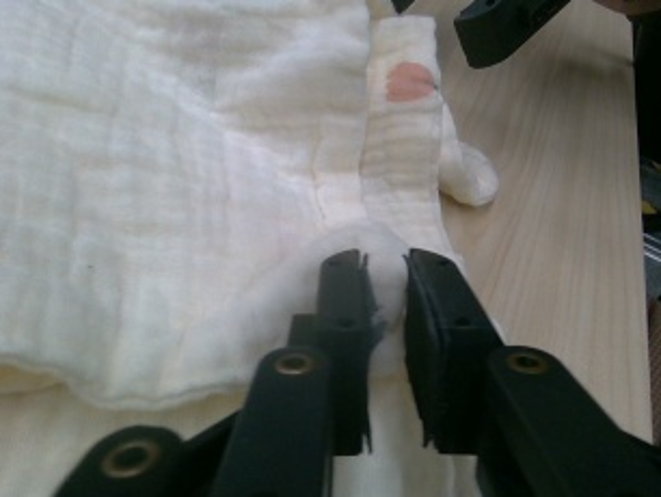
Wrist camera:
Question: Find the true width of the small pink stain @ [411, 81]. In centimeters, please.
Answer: 1.4 cm

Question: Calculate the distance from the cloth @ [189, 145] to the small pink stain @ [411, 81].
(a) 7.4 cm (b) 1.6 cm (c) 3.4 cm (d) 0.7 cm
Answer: a

